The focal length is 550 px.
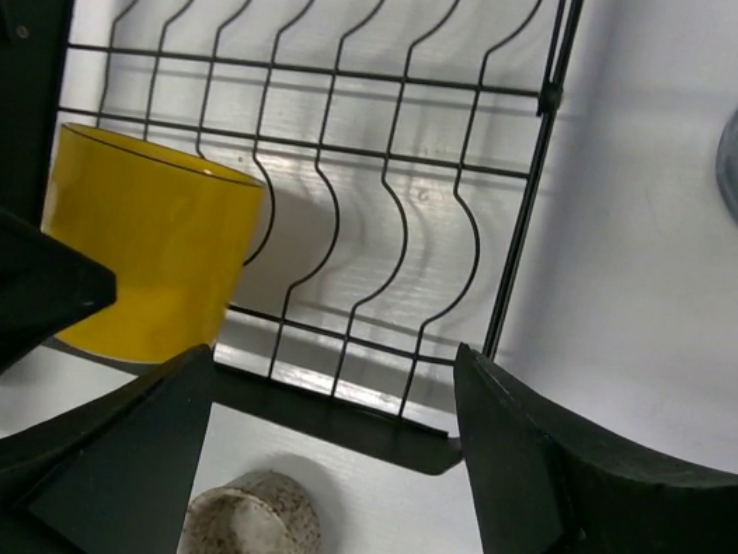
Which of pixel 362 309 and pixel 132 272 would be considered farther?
pixel 362 309

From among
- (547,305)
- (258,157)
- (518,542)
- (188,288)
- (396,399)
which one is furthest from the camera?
(258,157)

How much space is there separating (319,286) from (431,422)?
0.307ft

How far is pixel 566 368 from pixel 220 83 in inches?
9.61

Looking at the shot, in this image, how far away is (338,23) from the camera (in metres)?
0.297

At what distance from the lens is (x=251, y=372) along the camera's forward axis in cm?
31.2

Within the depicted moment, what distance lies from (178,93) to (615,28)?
23.7 centimetres

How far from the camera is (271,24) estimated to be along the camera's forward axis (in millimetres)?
309

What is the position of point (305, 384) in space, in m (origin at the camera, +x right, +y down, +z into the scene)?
(-0.036, 0.060, 0.304)

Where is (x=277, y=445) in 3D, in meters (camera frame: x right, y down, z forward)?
(-0.053, 0.096, 0.310)

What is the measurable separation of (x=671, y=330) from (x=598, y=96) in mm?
113

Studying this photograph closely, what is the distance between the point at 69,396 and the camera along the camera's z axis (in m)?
0.353

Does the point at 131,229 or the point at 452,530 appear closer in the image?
the point at 131,229

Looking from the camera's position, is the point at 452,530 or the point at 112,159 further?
the point at 452,530

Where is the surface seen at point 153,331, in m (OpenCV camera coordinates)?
(-0.088, 0.022, 0.220)

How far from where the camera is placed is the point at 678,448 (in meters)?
0.251

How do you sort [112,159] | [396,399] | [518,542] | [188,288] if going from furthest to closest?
[396,399] → [188,288] → [112,159] → [518,542]

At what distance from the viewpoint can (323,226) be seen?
0.301 metres

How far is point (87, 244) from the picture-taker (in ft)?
0.675

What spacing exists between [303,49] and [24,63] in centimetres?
15.5

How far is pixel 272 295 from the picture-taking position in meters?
0.309

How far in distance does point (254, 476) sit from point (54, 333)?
169mm

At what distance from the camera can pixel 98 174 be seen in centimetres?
20.1
